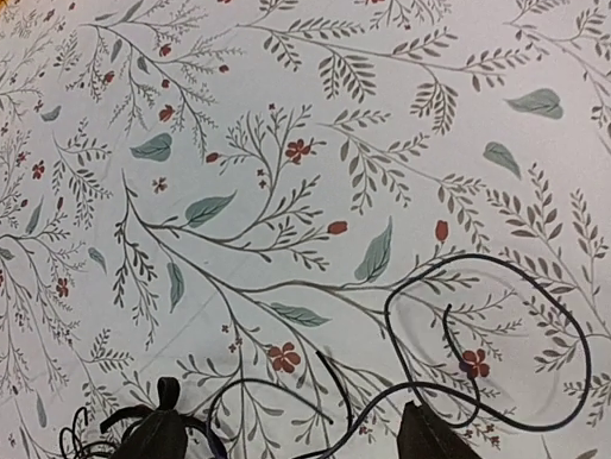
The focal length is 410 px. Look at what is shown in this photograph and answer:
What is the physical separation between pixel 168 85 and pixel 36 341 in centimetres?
20.5

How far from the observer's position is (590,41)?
178mm

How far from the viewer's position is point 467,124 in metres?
0.189

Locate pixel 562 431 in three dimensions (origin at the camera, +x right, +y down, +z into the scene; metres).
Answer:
(0.120, 0.093, 0.147)

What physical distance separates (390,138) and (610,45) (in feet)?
0.493

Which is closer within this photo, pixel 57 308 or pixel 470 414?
pixel 470 414

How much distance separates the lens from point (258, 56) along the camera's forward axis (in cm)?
23.3

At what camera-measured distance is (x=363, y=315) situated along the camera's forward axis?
0.607 ft

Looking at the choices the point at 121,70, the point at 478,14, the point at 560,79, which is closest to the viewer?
the point at 560,79

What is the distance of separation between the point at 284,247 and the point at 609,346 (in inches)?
6.65

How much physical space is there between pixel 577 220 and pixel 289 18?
0.664ft

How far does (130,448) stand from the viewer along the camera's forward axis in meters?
0.071

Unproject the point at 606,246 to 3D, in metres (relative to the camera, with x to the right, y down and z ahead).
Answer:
(0.145, 0.009, 0.158)

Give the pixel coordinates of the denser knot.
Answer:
(96, 452)

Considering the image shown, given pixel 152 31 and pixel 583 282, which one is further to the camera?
pixel 152 31

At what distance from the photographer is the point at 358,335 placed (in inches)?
7.22

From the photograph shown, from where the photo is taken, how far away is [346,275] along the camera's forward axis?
0.191 metres

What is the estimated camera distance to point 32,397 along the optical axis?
230 mm
